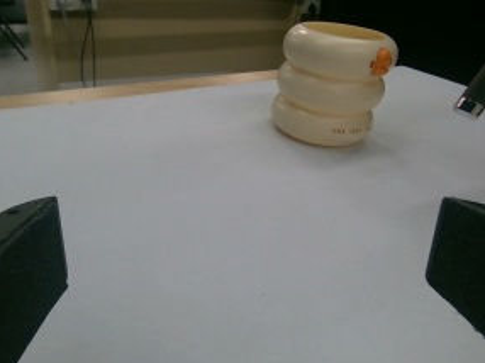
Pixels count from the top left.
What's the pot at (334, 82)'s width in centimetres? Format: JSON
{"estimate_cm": 9.8}

